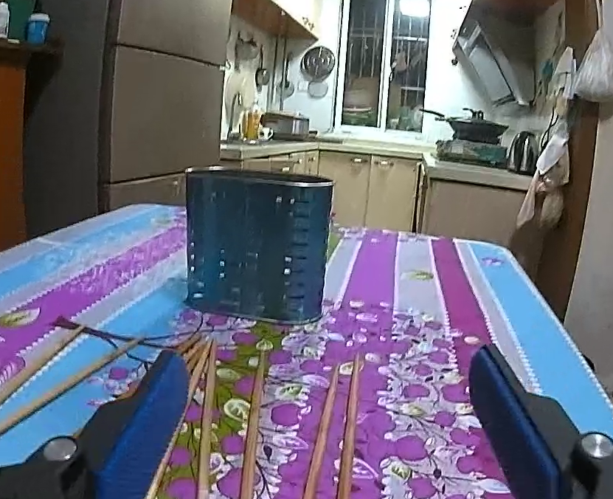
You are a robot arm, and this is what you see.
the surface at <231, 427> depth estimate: 0.9 feet.
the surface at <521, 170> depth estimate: 6.3 feet.
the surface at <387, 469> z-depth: 0.8 feet.
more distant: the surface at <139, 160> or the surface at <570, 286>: The surface at <570, 286>.
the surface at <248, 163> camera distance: 6.6 feet.
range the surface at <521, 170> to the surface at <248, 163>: 4.1 feet.
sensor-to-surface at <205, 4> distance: 4.1 feet.
